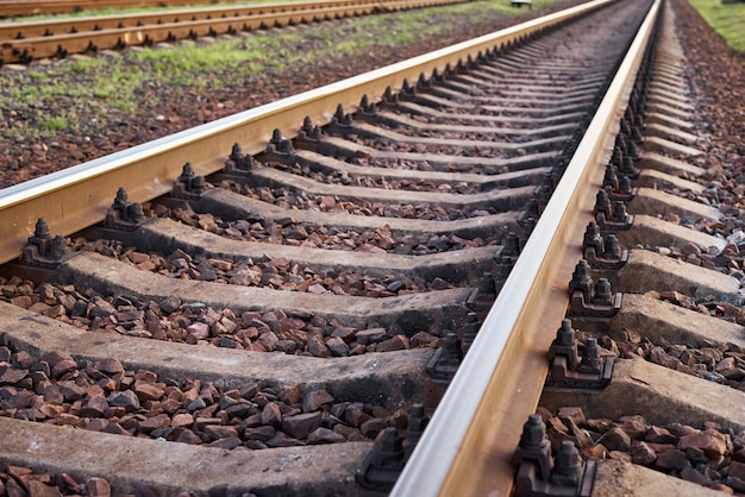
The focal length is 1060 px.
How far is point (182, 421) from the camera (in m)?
2.77
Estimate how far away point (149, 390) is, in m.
2.91
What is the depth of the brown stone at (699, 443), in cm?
252.5
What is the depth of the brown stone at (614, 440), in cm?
259.4
